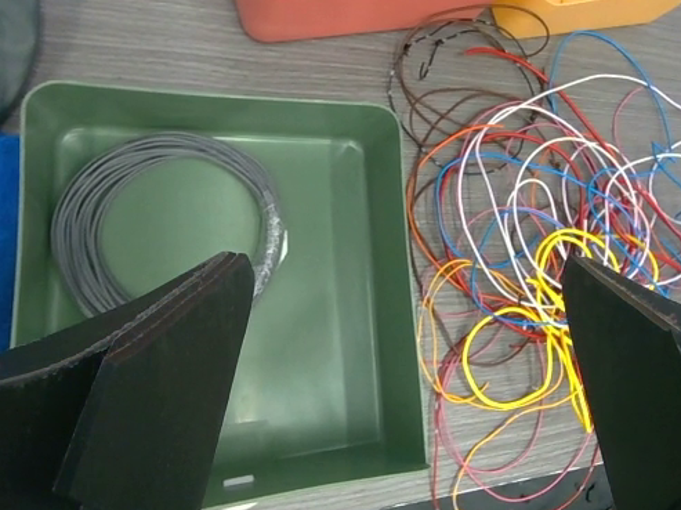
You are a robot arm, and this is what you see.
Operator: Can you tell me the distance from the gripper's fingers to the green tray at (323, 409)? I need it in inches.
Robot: About 8 inches.
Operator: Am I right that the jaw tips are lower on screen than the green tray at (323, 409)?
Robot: No.
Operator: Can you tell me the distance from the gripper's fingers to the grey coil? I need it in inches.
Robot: About 9 inches.
